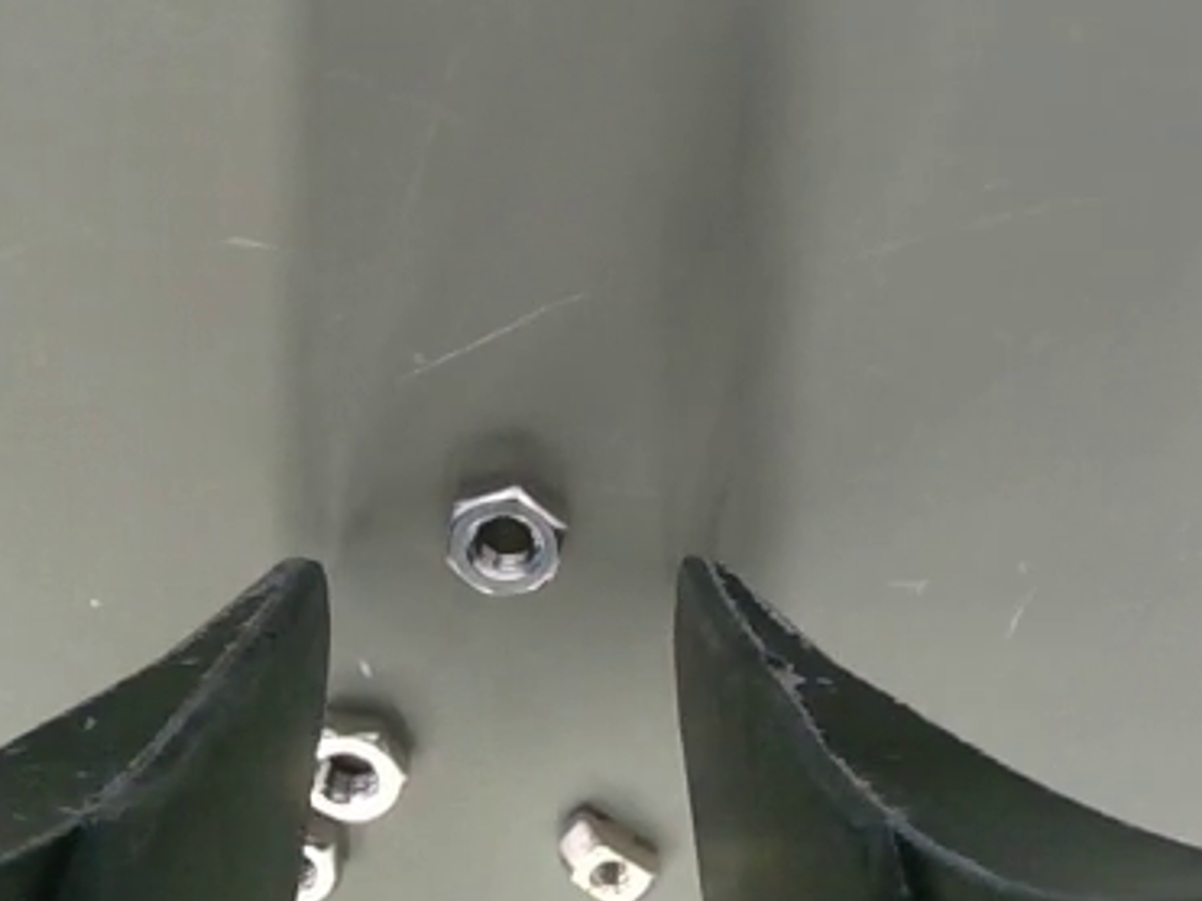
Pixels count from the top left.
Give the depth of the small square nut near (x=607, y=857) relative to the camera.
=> 16.9 centimeters.
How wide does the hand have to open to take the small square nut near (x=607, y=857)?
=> 1.3 centimeters.
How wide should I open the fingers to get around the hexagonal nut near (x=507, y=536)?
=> 1.4 centimeters.
